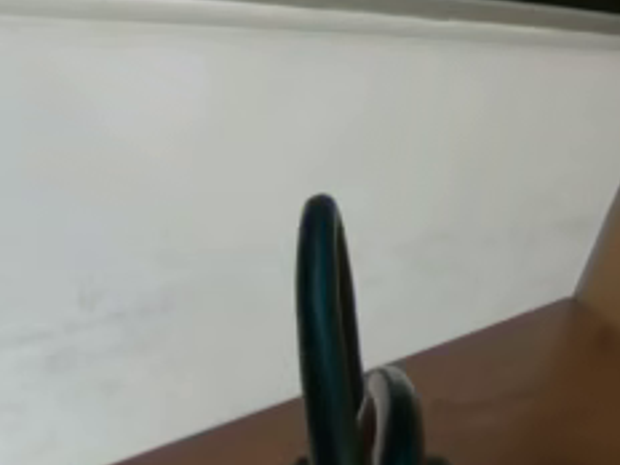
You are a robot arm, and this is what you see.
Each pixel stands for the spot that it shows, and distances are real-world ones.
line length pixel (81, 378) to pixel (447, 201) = 0.38 m
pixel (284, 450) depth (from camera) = 0.75 m
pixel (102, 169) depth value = 0.53 m
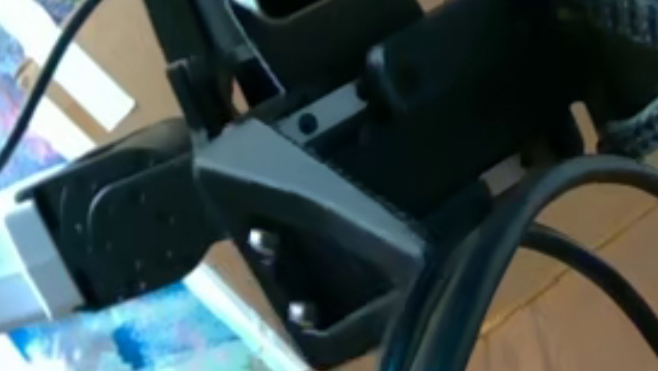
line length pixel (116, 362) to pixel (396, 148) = 0.89 m
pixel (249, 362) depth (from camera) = 1.00 m
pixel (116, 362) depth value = 1.03 m
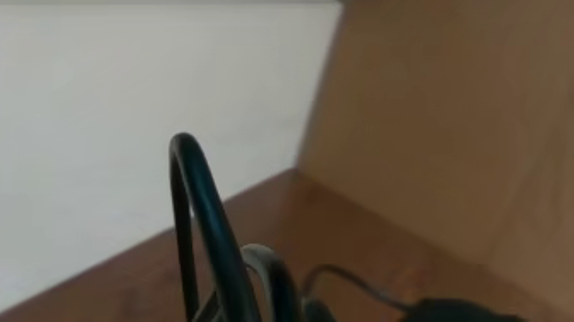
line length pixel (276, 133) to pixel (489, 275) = 0.46 m
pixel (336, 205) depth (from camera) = 1.08 m
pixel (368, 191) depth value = 1.09 m
